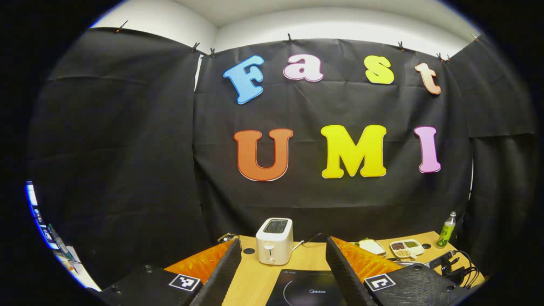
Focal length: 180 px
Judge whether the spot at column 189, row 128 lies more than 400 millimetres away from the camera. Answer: yes
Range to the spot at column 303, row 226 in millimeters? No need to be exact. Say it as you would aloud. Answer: seven hundred seventy-nine millimetres
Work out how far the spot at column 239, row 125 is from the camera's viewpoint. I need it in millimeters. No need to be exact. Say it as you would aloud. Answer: nine hundred one millimetres
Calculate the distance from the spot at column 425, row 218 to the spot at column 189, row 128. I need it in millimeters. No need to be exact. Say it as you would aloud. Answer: one thousand four hundred forty-three millimetres
